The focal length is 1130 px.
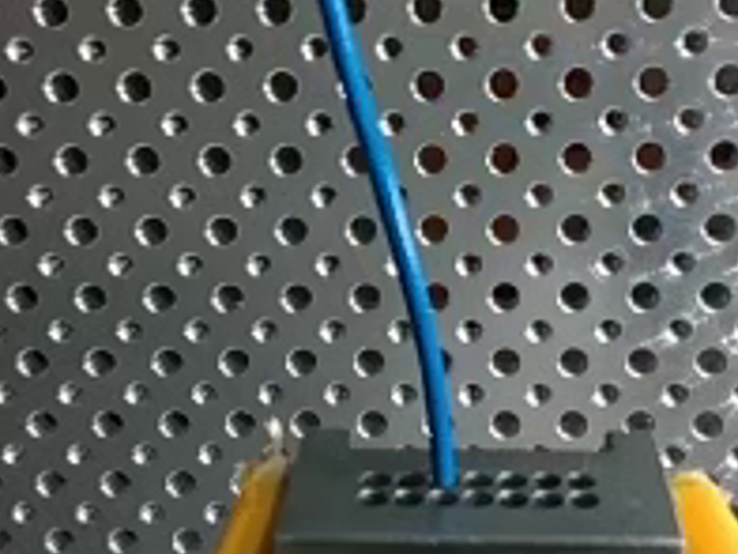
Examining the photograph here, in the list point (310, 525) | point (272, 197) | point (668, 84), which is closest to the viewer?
point (310, 525)

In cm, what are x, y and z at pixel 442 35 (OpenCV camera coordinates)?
(2.0, -6.4, 30.5)

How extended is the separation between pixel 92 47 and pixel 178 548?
15.4 centimetres

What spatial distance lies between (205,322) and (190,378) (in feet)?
0.06

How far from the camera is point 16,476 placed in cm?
36.0

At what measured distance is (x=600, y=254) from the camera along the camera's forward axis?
1.040 feet

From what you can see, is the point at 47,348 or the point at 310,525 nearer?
the point at 310,525

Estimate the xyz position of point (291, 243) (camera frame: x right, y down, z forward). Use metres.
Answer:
(-0.022, -0.010, 0.330)

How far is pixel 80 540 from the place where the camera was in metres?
0.36

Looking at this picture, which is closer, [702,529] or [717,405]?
[702,529]

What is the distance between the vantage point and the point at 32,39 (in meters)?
0.32

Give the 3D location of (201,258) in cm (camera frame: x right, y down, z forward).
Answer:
(-4.8, -0.5, 33.5)

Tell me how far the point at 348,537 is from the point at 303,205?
220mm

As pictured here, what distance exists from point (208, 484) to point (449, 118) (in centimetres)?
13.6

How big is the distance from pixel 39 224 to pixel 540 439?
158mm

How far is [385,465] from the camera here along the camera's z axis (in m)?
0.12

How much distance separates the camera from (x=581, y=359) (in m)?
0.33

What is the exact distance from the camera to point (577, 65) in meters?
0.30

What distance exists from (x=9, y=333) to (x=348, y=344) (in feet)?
0.33

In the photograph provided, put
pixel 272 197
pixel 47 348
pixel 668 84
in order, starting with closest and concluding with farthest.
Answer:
pixel 668 84, pixel 272 197, pixel 47 348

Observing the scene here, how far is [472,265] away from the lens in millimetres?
328

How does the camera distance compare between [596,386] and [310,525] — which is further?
[596,386]

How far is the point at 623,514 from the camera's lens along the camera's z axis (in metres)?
0.11
